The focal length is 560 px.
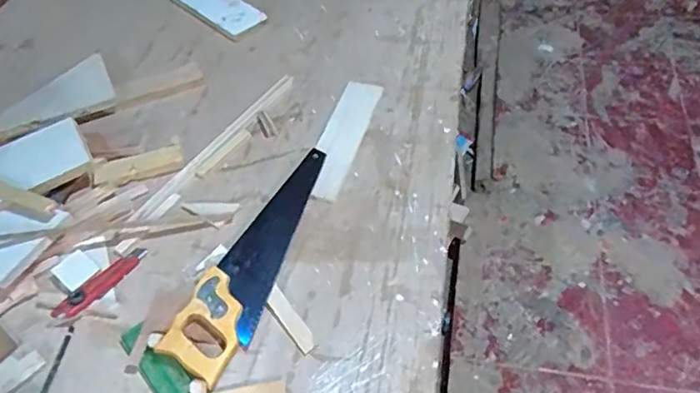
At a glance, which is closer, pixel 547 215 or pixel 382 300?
pixel 382 300

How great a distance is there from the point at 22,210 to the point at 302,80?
548 mm

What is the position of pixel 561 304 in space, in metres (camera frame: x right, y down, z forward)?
(0.533, 0.272, 1.419)

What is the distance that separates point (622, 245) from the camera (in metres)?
1.523

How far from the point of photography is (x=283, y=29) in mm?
1266

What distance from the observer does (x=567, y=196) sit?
165.4 centimetres

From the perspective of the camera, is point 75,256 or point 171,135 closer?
point 75,256

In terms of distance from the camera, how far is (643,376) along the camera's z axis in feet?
4.214

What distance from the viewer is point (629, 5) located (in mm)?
2221

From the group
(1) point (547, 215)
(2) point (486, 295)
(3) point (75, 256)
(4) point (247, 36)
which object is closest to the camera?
(3) point (75, 256)

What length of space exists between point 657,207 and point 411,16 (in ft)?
3.013

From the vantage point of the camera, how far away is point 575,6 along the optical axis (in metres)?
2.272

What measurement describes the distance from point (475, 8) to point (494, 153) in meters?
0.849

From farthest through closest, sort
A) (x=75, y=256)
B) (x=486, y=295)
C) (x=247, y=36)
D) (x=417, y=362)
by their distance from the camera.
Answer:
(x=486, y=295) → (x=247, y=36) → (x=75, y=256) → (x=417, y=362)

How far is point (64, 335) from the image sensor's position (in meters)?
0.785

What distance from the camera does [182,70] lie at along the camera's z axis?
46.18 inches

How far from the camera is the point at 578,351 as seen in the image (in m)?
1.327

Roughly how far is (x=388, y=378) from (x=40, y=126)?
781 millimetres

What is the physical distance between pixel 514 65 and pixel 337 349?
64.68 inches

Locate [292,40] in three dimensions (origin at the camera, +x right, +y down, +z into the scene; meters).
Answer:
(-0.124, -0.339, 1.223)

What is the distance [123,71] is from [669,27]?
194.9 cm

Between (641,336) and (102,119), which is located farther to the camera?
(641,336)

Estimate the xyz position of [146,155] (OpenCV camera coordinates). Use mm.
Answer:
(-363, -74, 1003)
